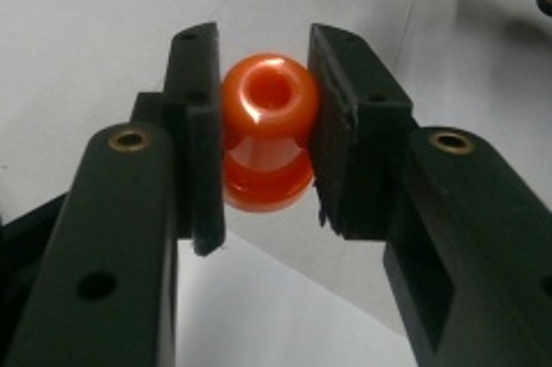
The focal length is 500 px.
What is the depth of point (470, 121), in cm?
24.5
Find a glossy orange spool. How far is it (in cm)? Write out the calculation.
Pixel: (266, 86)
Endpoints: (270, 54), (270, 211)
Span in pixels = 211 − 54 = 157 px
True span ≈ 3.2 cm
Depth = focal length × true span ÷ span in pixels = 500 × 3.2 ÷ 157 = 10.2 cm
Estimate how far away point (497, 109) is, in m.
0.257
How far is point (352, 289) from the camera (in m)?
0.172
